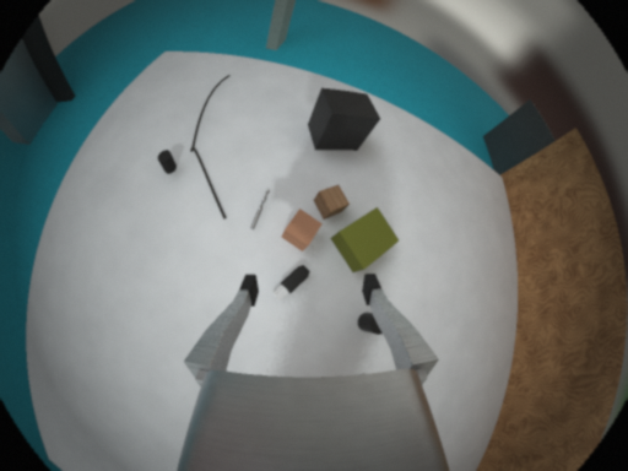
Camera distance of the cube at (301,229), in centimetres?
Answer: About 24.6 cm.
Of the spot at (167,45) and the block at (364,241), which has the smaller depth?
Answer: The block at (364,241) is the nearer one.
Which is further off, the spot at (356,42) or the cylinder at (368,324)?
Answer: The spot at (356,42), I'd say.
What's the distance from my viewpoint to the spot at (469,310), in centimetres?
Answer: It's 32.4 cm away.
ok so the spot at (346,95) and the spot at (247,356), which one is further away from the camera in this shot
Answer: The farther one is the spot at (346,95).
camera to the cap at (167,161) distance pls
(in centimetres)
Answer: Close to 22.7 cm.
